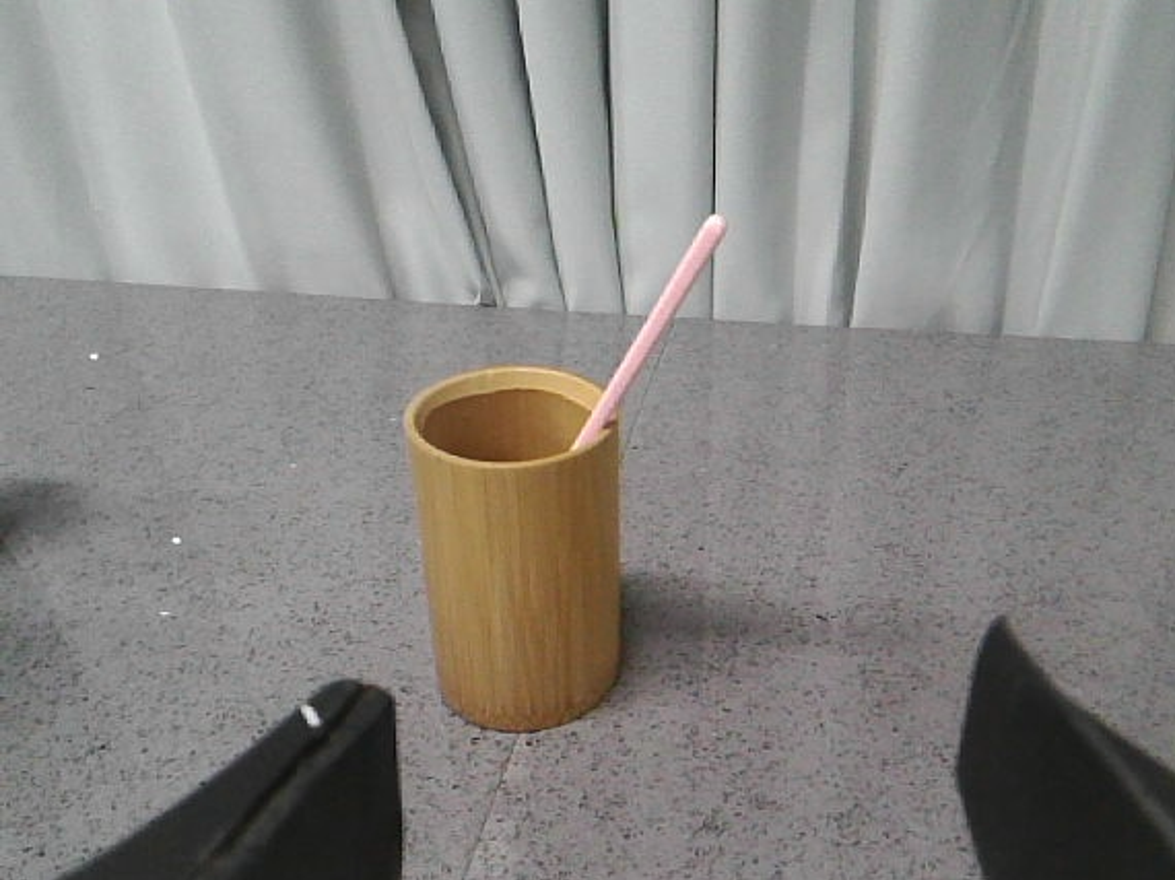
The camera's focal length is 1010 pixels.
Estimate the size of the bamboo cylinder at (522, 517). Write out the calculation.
Physical span ≈ 15.0 cm
Opposite edges: (503, 368), (550, 726)
Apparent span = √((550 - 503)² + (726 - 368)²) = 361 px
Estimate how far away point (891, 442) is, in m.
0.637
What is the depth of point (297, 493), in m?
0.587
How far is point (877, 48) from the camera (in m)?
0.699
